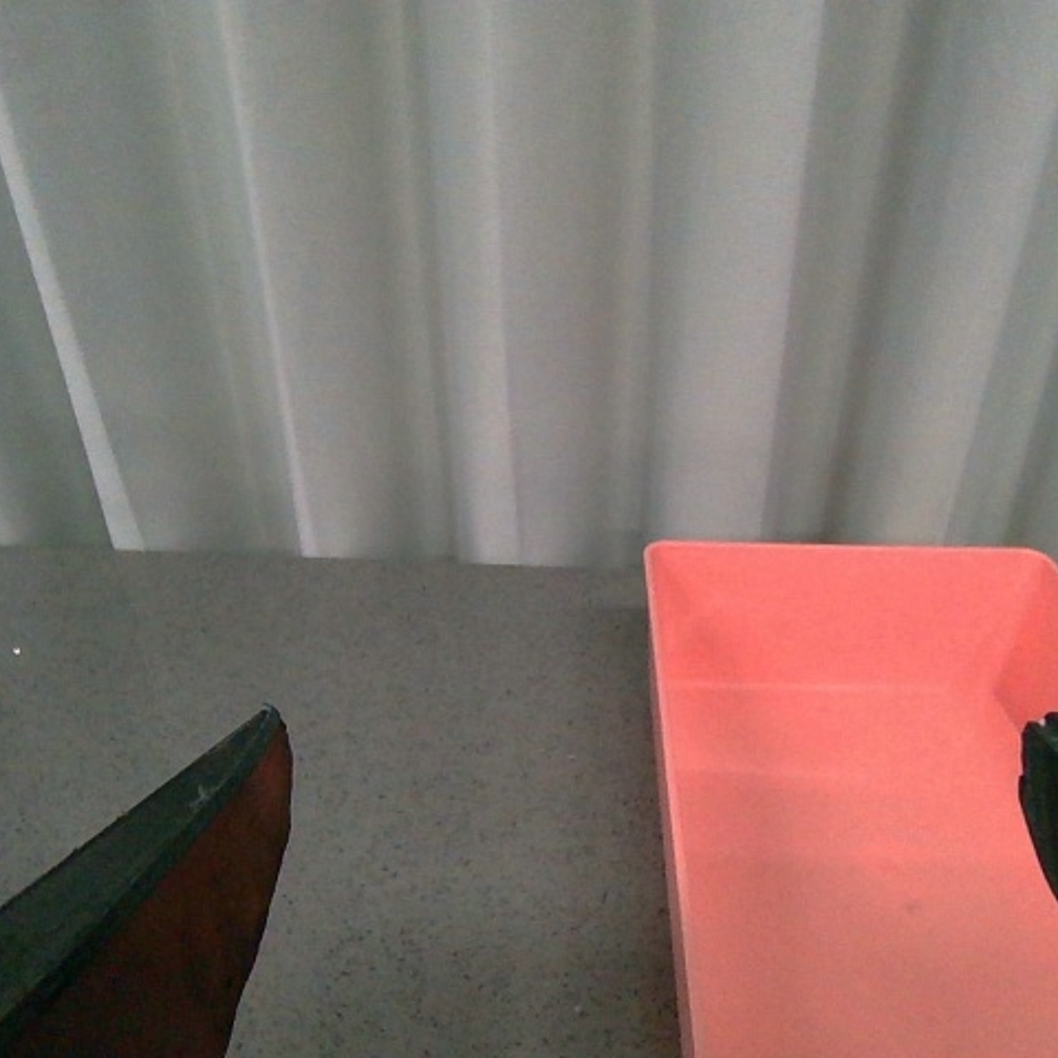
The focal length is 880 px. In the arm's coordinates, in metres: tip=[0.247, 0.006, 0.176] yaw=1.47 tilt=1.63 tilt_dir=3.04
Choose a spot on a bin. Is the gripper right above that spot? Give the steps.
Bin: pixel (856, 796)
Going straight down, the gripper lands: below the picture
Error right in the picture ~ 0.143 m
Error up in the picture ~ 0.283 m
Picture right, in the arm's axes = (cos(yaw), sin(yaw)) = (cos(1.47), sin(1.47)) = (0.101, 0.995)
Picture up, in the arm's axes = (-sin(yaw), cos(yaw)) = (-0.995, 0.101)
Move = error right * picture right + error up * picture up = 0.143 * (0.101, 0.995) + 0.283 * (-0.995, 0.101) = (-0.267, 0.171) m
Target = tip + move = (0.247, 0.006) + (-0.267, 0.171) = (-0.020, 0.177) m
Distance to move = sqrt((-0.267)**2 + 0.171**2) = 0.317 m
Lined up (within 0.02 m)? 0.317 >= 0.02, so no
